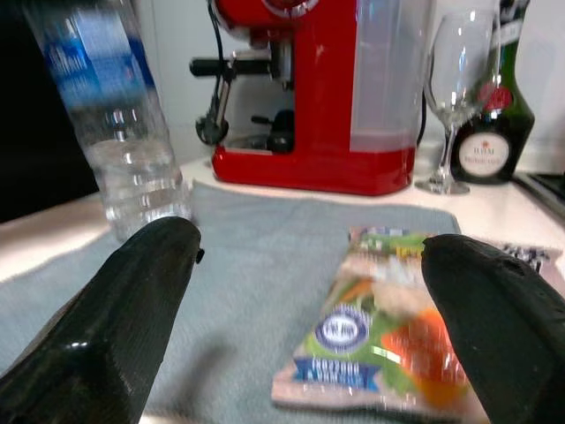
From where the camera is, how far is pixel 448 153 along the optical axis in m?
0.438

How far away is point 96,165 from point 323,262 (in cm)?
16.7

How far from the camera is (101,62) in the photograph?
0.212 m

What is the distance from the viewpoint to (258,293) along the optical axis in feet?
0.665

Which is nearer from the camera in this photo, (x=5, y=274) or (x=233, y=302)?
(x=233, y=302)

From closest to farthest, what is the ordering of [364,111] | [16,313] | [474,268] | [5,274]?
[474,268], [16,313], [5,274], [364,111]

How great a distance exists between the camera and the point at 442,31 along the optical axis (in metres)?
0.408

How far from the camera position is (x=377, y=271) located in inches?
6.96

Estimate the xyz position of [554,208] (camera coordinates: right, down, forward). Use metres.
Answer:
(0.276, 0.001, 0.357)

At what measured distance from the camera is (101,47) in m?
0.210

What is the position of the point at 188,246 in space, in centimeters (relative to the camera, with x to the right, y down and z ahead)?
(-2.5, 1.1, 9.5)

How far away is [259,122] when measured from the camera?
59.5cm

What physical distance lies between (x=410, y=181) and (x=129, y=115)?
0.336m

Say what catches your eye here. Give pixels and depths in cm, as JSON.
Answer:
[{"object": "packet", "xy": [389, 336], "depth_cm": 13.1}]

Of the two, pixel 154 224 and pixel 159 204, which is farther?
pixel 159 204

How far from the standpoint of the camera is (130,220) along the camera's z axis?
0.252m

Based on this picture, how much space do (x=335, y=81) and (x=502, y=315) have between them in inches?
13.76

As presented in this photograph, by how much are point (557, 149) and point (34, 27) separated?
0.621 meters
